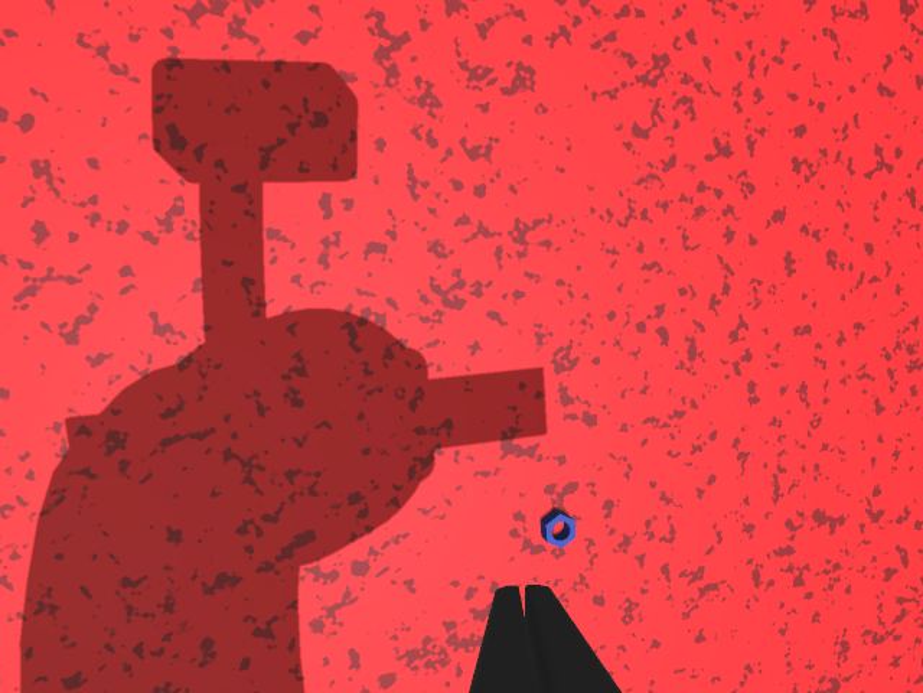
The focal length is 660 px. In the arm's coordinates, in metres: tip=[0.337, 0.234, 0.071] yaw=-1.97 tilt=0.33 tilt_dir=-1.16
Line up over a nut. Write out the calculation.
Nut: at (564, 533)
Spot straight below the gripper: (405, 446)
Error right in the picture: about 0.049 m
Error up in the picture: about -0.031 m
Picture right, in the arm's axes = (cos(yaw), sin(yaw)) = (cos(-1.97), sin(-1.97)) = (-0.389, -0.921)
Picture up, in the arm's axes = (-sin(yaw), cos(yaw)) = (0.921, -0.389)
Move = error right * picture right + error up * picture up = 0.049 * (-0.389, -0.921) + (-0.031) * (0.921, -0.389) = (-0.048, -0.033) m
Goal = tip + move = (0.337, 0.234) + (-0.048, -0.033) = (0.289, 0.201) m
Distance to move = sqrt((-0.048)^2 + (-0.033)^2) = 0.058 m
Lined up before moving (within 0.02 m)? 0.058 >= 0.02, so no
